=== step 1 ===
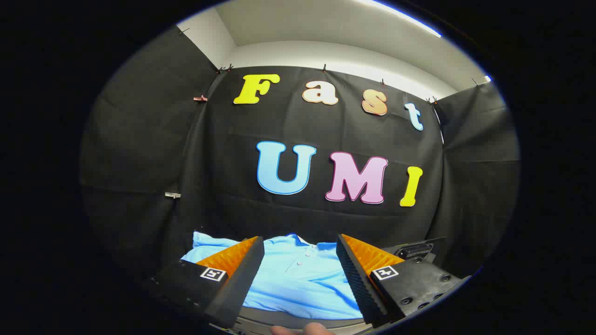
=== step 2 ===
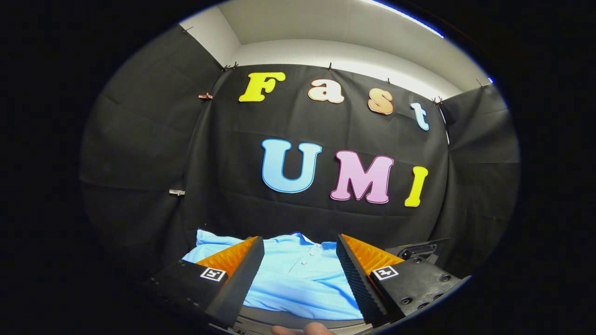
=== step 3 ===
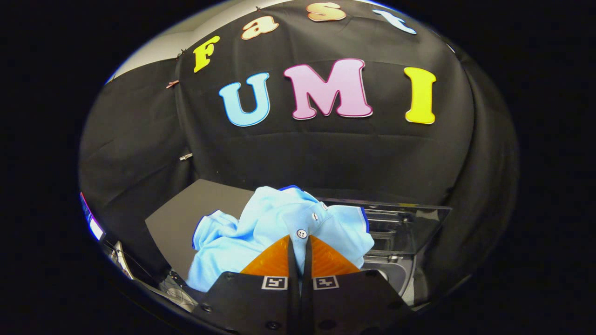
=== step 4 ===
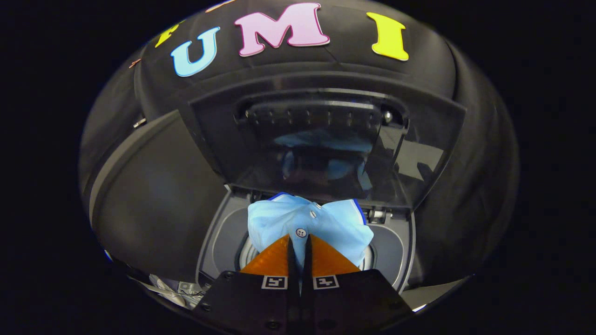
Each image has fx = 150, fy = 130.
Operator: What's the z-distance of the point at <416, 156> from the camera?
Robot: 14.7 centimetres
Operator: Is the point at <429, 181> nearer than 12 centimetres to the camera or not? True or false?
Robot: False
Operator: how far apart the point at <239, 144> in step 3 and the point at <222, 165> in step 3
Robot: 29.7 centimetres
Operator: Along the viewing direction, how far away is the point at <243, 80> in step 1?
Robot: 83.4 centimetres
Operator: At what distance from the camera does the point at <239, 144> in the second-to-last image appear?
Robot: 85.6 centimetres
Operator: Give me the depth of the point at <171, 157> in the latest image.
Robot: 20.4 centimetres
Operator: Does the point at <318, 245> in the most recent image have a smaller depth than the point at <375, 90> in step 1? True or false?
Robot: True
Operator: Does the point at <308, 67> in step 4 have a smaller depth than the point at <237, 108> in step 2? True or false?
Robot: True
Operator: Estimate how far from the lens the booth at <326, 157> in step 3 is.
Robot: 75.4 centimetres
